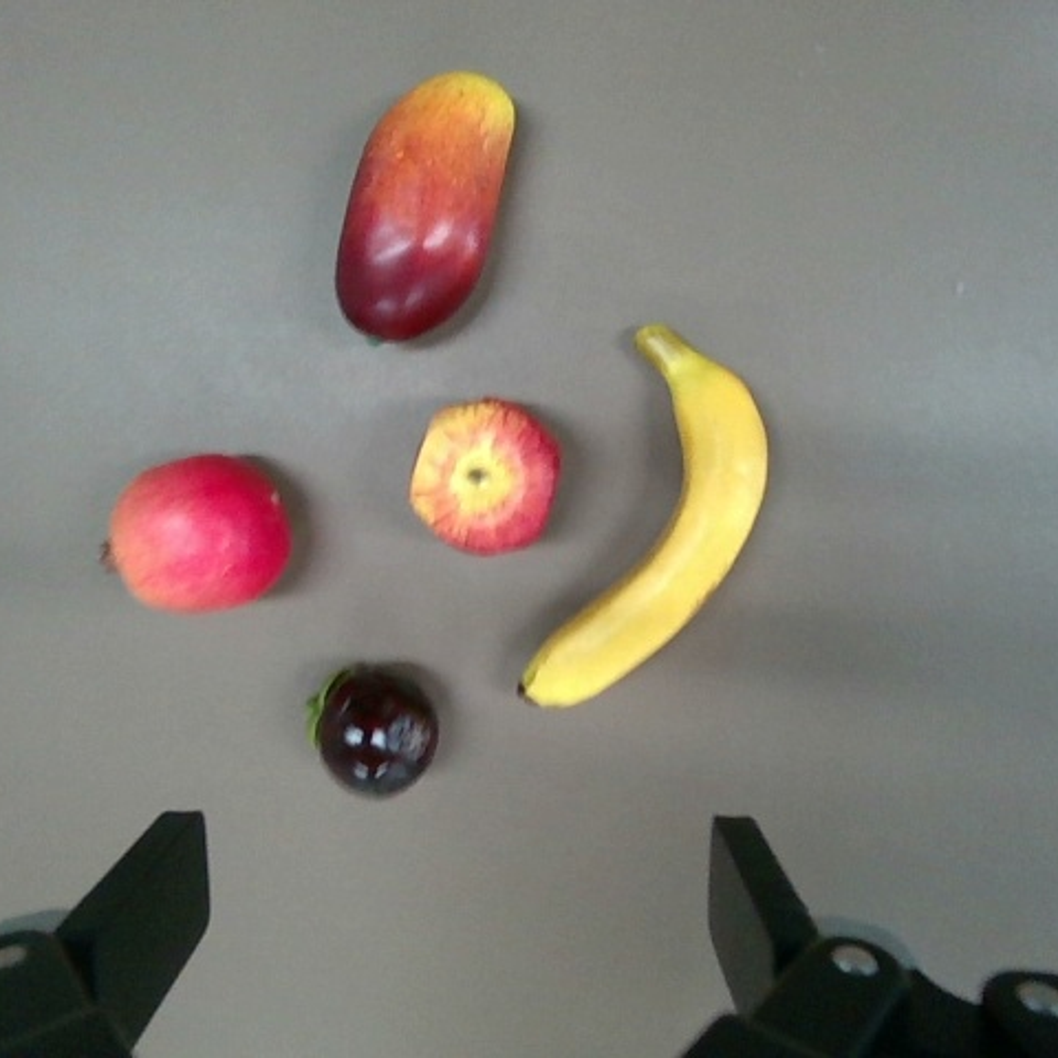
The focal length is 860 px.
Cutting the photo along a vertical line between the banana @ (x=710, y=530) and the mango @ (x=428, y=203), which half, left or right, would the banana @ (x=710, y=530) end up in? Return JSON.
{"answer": "right"}

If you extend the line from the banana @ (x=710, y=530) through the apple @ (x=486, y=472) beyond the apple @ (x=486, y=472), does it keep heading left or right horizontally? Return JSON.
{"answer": "left"}

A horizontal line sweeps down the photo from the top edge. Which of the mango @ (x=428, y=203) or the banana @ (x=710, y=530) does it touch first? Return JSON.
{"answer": "the mango"}

